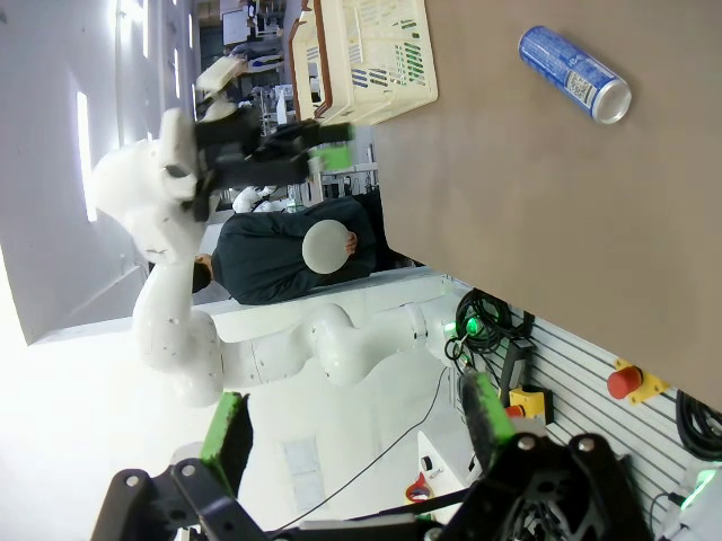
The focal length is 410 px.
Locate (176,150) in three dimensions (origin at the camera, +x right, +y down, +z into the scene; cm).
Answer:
(-19.3, -13.5, 38.4)

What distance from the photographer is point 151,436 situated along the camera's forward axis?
1.80 meters

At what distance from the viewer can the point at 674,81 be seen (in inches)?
9.89

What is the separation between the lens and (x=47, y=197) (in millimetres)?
2137

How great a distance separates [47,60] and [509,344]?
3.34m

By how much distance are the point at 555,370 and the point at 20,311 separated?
2.48 metres

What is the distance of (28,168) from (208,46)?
481.2 cm

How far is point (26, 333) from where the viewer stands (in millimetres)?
1723

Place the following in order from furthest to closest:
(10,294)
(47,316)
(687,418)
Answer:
(47,316)
(10,294)
(687,418)

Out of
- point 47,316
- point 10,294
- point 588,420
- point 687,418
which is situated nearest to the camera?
point 687,418

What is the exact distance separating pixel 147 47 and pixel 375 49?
196.16 inches

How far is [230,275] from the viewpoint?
5.780 ft

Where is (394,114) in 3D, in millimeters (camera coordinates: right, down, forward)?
(73, -360, 845)

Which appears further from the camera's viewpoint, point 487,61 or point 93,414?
point 93,414

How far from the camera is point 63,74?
2278 millimetres

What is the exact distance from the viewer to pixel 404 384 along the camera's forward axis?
6.270ft

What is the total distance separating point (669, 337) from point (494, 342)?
54.5 centimetres

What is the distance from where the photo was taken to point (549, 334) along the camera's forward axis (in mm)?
705

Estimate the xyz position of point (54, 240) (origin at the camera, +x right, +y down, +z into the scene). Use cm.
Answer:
(-205.6, -25.7, 219.6)

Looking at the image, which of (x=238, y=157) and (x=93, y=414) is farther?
(x=93, y=414)

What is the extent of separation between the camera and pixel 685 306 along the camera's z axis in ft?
0.97

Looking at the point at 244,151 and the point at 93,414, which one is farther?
the point at 93,414

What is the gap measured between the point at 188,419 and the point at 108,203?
1.66 m
